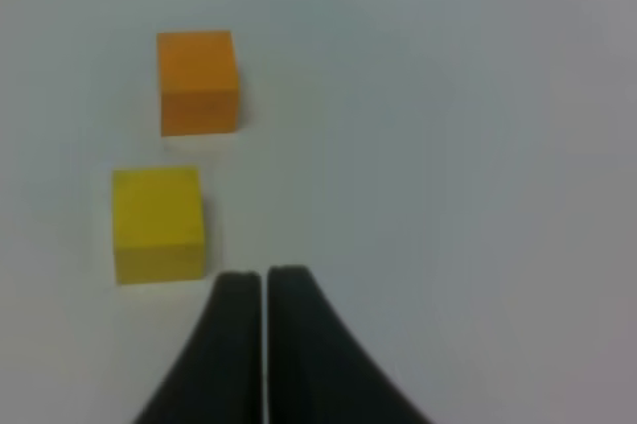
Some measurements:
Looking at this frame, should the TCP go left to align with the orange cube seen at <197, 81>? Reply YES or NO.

YES

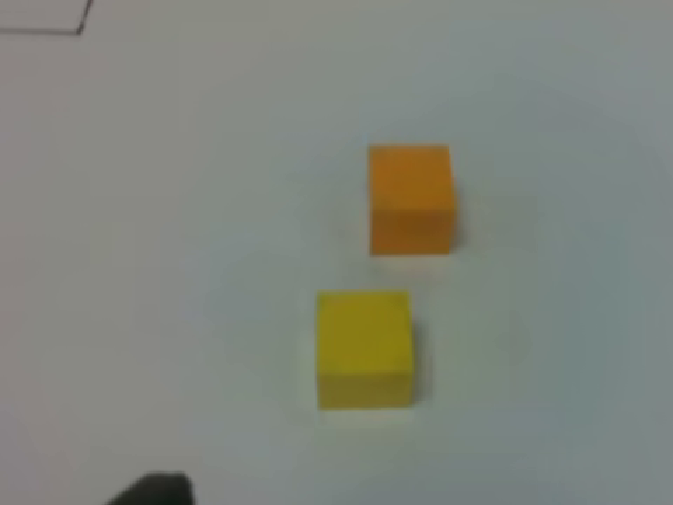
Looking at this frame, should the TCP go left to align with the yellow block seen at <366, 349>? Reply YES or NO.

YES

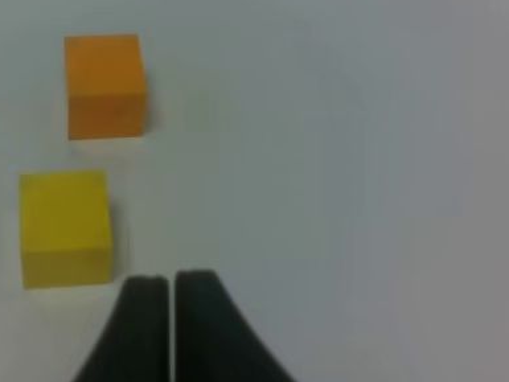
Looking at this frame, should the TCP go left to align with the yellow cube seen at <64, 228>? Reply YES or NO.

YES

